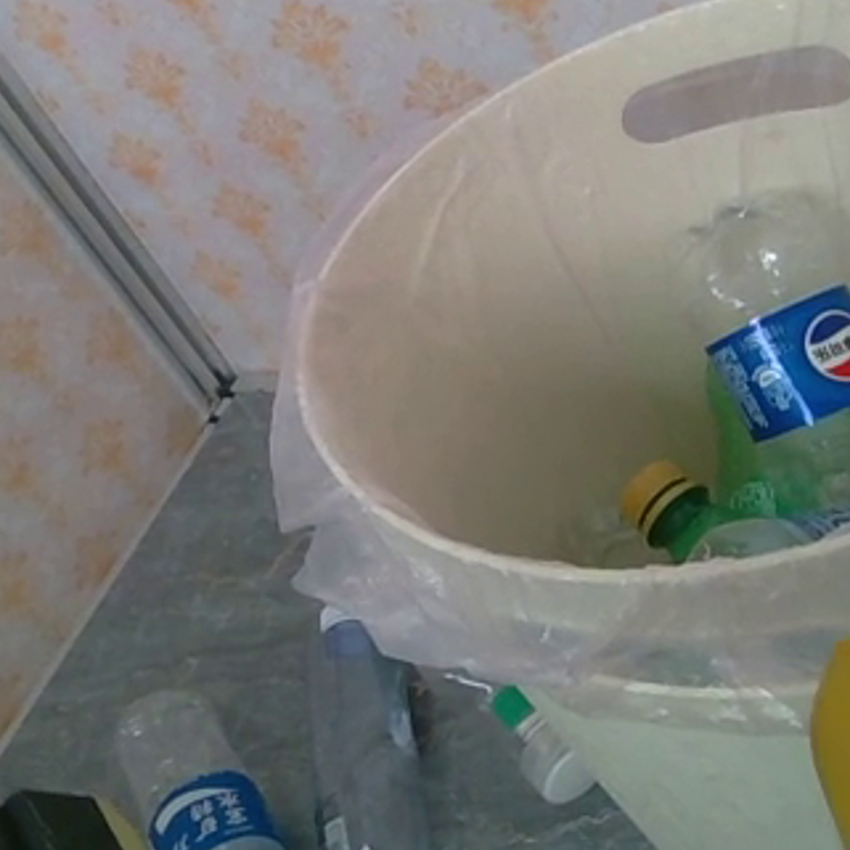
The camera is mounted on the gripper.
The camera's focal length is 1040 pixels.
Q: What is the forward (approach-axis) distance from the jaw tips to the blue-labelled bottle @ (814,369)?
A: approx. 25.8 centimeters
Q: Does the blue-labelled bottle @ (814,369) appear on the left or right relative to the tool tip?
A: right
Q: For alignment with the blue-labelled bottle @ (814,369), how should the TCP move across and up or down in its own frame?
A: right 19.0 centimeters, down 11.7 centimeters
